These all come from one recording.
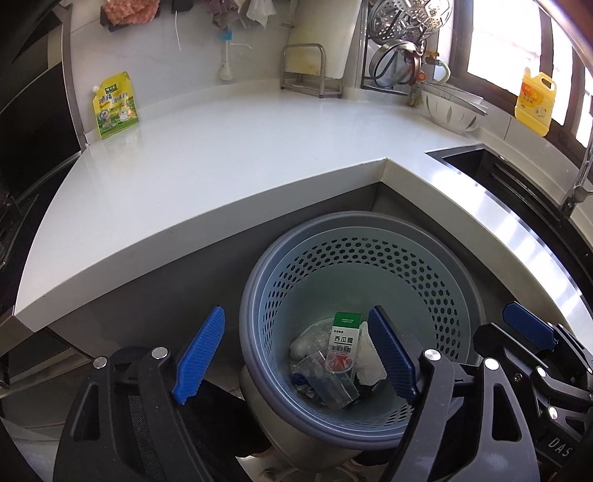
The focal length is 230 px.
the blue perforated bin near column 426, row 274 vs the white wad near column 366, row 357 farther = white wad
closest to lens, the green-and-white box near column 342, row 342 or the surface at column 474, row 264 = surface at column 474, row 264
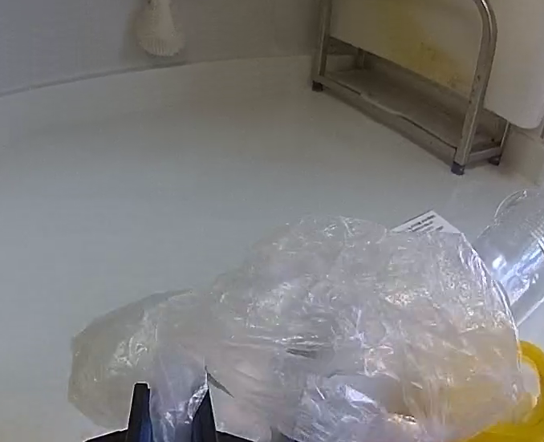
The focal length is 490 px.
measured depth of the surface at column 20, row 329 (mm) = 221
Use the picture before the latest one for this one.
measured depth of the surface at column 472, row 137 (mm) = 480
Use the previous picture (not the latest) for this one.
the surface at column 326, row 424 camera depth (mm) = 136
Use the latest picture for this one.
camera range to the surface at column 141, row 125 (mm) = 438
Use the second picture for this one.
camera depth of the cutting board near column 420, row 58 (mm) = 441
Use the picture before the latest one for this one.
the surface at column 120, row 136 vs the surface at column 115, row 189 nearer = surface at column 115, row 189
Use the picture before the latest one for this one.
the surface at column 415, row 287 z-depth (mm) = 300
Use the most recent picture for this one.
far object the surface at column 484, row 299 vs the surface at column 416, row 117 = surface at column 416, row 117
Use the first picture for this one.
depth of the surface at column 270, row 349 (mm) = 238
